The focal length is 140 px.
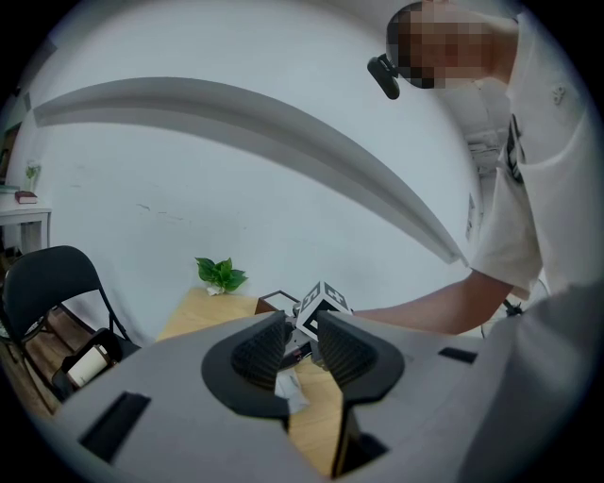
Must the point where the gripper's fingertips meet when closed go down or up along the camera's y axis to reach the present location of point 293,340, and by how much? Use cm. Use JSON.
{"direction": "down", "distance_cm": 11.7}

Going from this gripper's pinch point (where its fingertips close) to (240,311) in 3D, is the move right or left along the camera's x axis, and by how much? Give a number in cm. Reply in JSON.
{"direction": "left", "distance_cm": 24.2}

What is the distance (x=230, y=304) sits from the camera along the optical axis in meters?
0.501

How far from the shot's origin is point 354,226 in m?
0.736

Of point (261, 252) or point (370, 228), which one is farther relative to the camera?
point (370, 228)

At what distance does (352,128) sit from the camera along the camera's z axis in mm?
476

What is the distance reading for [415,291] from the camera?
108.1 cm

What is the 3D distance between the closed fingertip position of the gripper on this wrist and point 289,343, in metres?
0.163

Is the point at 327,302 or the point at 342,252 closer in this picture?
the point at 327,302

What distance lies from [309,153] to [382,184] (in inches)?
17.82

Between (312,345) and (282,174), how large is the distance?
0.607 m

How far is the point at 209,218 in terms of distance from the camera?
20.17 inches

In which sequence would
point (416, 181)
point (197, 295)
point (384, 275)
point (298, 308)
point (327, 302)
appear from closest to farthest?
point (327, 302)
point (298, 308)
point (197, 295)
point (416, 181)
point (384, 275)

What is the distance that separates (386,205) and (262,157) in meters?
0.750

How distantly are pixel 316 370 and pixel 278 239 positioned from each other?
0.499 m

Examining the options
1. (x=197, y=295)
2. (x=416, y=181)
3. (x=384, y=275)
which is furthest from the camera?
(x=384, y=275)

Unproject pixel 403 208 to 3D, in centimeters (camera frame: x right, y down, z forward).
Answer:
(70.7, -22.5, 86.5)

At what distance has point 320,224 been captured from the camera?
2.198 feet

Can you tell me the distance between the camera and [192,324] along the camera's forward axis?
323 millimetres

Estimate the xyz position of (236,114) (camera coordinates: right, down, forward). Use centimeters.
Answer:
(-29.0, -55.5, 46.8)

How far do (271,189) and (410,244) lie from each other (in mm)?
1054

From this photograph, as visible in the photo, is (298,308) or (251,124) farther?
(251,124)

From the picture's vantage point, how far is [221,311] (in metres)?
0.436

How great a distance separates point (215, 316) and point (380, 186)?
1.012 m

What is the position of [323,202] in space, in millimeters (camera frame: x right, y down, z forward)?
(98, -184, 659)

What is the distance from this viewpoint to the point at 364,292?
835 millimetres

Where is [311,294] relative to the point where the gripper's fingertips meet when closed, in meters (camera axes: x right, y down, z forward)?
(0.008, 0.042, 0.132)
